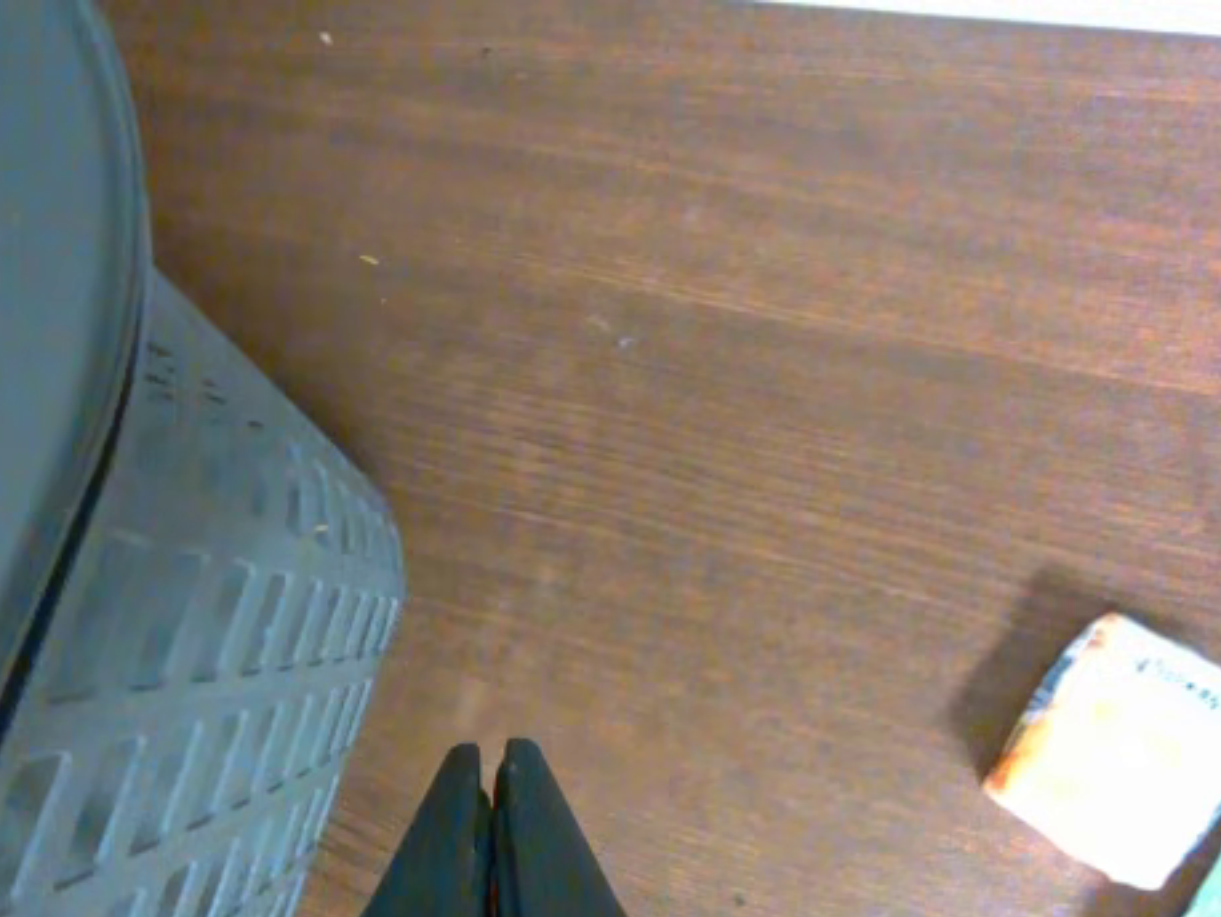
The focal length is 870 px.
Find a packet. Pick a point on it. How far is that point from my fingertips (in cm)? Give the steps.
Where the fingertips would meet: pixel (492, 787), depth ≈ 9.5 cm
Packet: pixel (1142, 731), depth ≈ 28.4 cm
Forward = object depth - fingertip depth = 28.4 - 9.5 = 18.9 cm
Right of the fingertips ≈ 21.4 cm
Down from the fingertips ≈ 4.9 cm
Total distance = √(forward² + right² + down²) = √(18.9² + 21.4² + 4.9²) = 29.0 cm
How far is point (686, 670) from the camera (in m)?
0.345
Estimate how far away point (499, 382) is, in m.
0.387
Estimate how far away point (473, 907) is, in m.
0.063
